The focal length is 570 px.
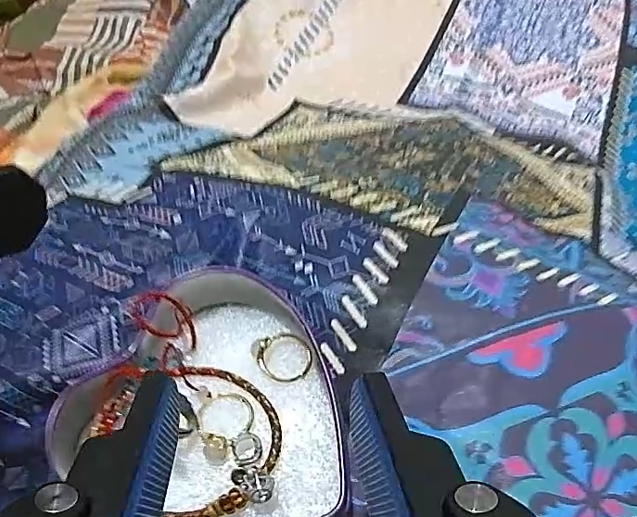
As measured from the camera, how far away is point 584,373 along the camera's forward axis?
200 mm

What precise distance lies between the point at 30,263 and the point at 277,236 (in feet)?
0.403

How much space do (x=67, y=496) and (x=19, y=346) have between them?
0.577 ft

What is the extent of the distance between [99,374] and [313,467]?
0.264 ft

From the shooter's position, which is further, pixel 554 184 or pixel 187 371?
pixel 554 184

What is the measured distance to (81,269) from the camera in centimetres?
24.5

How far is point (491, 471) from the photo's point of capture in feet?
0.593

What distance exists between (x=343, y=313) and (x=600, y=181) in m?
0.231

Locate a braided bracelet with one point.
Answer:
[267, 444]

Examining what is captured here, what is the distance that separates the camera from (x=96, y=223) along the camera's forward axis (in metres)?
0.265

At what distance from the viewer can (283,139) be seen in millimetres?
393

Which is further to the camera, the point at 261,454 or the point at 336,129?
the point at 336,129

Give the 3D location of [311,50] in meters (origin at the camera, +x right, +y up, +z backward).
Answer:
(-0.004, 0.183, -0.482)

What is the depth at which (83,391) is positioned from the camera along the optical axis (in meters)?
0.184

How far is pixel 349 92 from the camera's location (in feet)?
1.497

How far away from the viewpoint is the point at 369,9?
0.504 meters

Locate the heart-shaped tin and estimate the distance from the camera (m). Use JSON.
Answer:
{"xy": [338, 476], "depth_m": 0.168}

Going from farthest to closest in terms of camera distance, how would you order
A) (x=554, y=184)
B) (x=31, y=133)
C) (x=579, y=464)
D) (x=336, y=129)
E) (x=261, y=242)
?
(x=31, y=133)
(x=336, y=129)
(x=554, y=184)
(x=261, y=242)
(x=579, y=464)

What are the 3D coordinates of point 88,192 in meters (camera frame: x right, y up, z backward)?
(-0.124, 0.036, -0.292)
